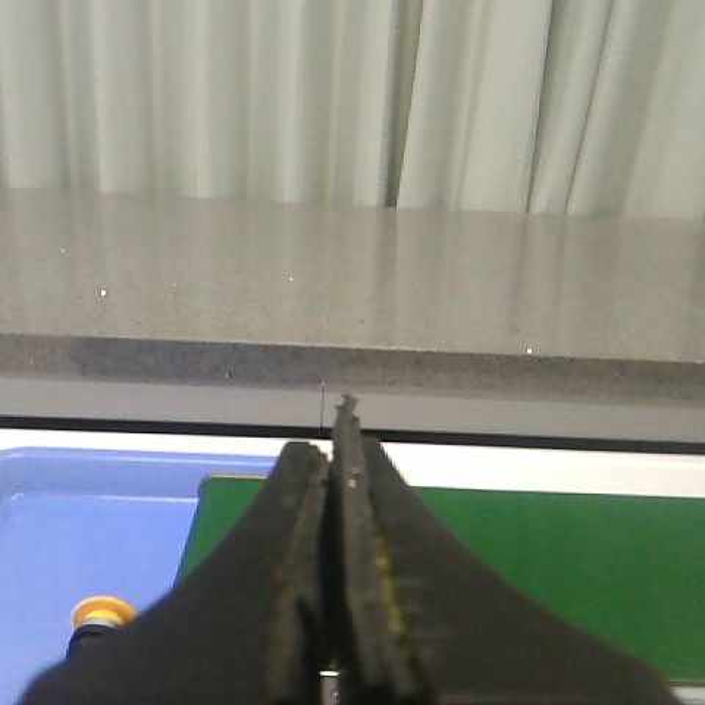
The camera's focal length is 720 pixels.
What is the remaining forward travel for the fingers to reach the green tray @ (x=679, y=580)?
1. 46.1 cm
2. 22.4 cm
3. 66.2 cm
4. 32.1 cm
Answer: 2
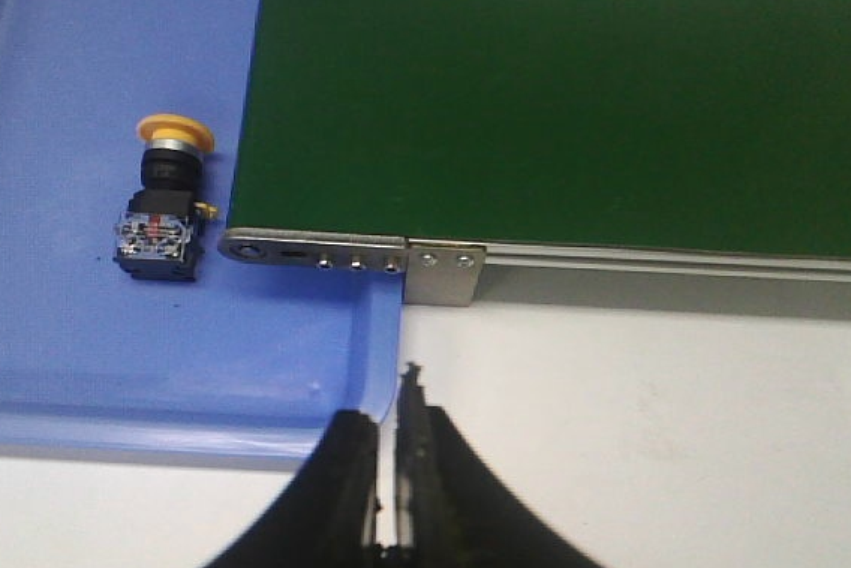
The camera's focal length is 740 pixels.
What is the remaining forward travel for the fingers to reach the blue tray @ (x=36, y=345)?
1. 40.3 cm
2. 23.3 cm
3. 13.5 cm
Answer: 2
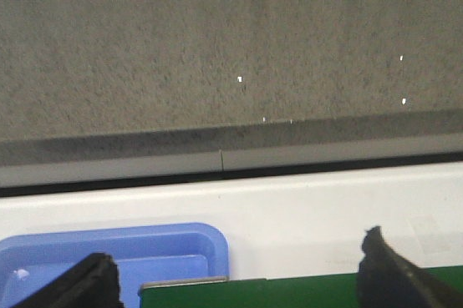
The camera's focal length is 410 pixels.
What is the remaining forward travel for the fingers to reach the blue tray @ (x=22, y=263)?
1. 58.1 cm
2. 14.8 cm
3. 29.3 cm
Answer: 3
